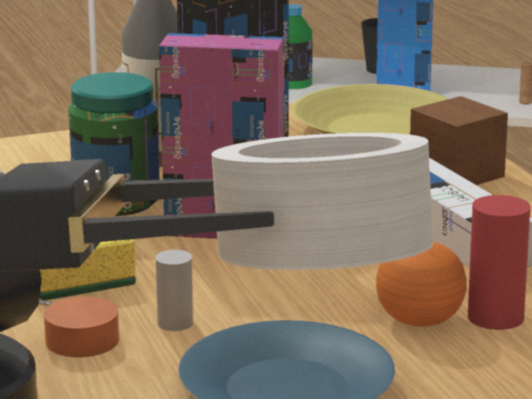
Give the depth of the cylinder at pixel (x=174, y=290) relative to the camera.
119 cm
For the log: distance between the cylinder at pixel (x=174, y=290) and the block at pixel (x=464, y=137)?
36 cm
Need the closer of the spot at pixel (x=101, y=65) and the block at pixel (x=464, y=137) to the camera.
the block at pixel (x=464, y=137)
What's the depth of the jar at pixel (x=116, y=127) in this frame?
136 cm
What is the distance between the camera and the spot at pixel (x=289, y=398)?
110 cm
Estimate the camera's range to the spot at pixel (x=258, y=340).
116 cm
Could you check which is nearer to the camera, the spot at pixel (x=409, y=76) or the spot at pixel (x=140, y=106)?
the spot at pixel (x=140, y=106)
